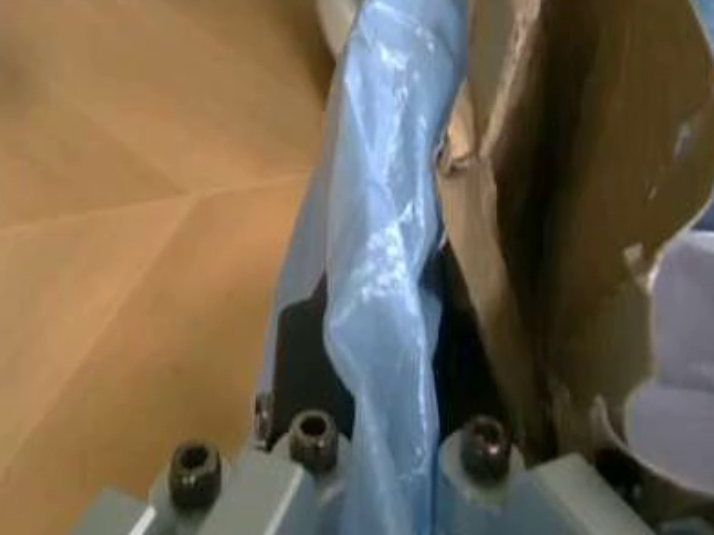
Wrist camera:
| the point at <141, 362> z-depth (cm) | 48 |
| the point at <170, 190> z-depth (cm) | 56 |
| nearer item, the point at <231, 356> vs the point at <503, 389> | point at <503, 389> |
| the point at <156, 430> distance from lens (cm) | 46 |
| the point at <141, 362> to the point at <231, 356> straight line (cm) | 7 |
